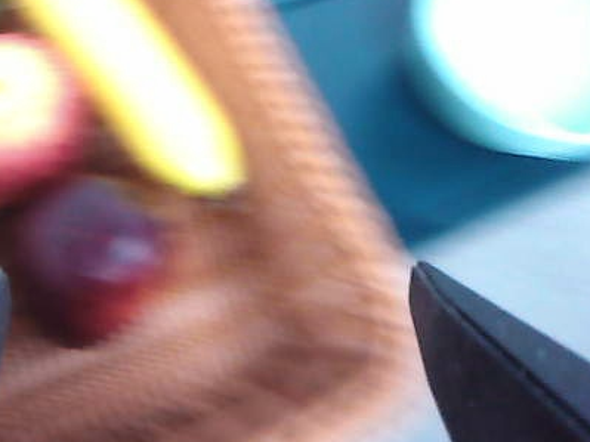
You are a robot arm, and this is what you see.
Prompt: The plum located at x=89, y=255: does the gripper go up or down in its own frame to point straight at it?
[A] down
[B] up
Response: A

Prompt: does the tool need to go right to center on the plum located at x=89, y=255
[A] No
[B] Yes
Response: A

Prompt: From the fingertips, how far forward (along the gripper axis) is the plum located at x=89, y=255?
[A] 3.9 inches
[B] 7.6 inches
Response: A

